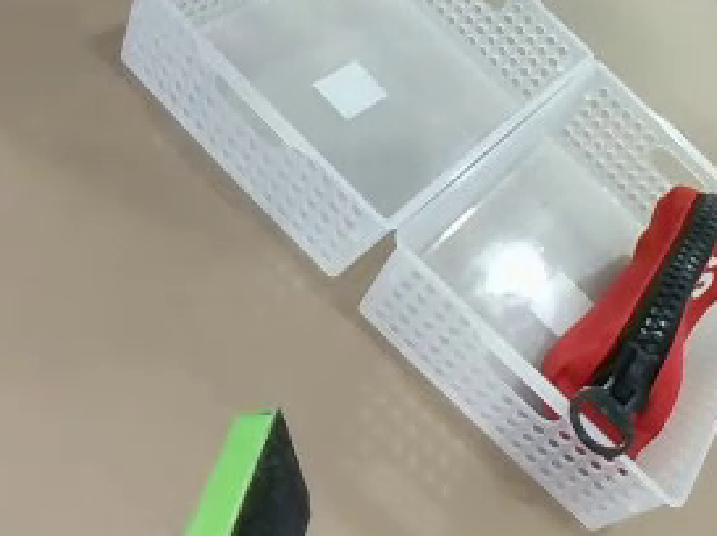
**I'd like the distance from the camera to pixel (629, 219). [centimetres] Number only.**
71.7

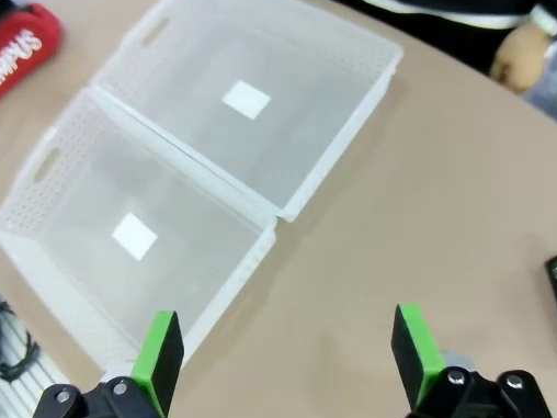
**I'd like the distance from the camera to pixel (550, 2). [centimetres] Number only.**
37.7

